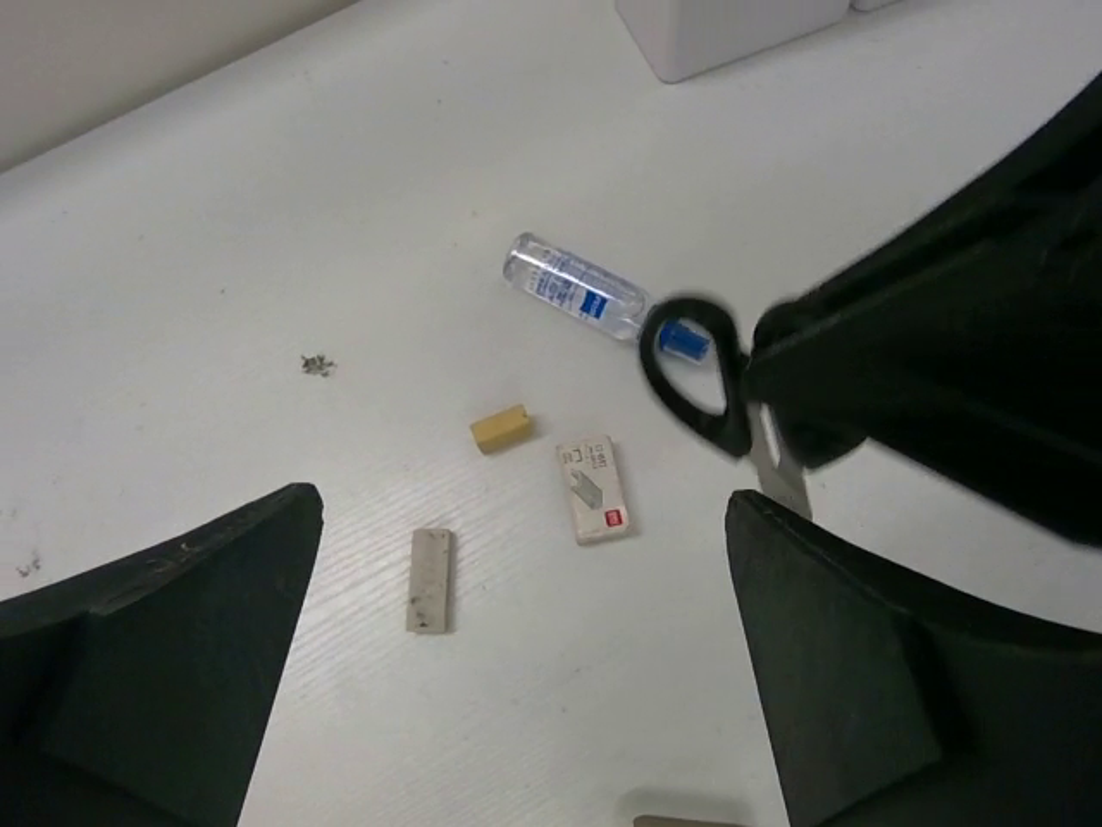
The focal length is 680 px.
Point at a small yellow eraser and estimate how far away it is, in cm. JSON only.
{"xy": [503, 429], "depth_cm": 36.7}
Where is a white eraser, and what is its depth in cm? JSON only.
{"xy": [588, 460], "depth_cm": 36.4}
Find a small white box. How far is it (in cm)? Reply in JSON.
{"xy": [686, 38], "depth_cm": 42.4}
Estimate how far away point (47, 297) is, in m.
0.439
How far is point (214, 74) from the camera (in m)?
0.488
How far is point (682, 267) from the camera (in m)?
0.413
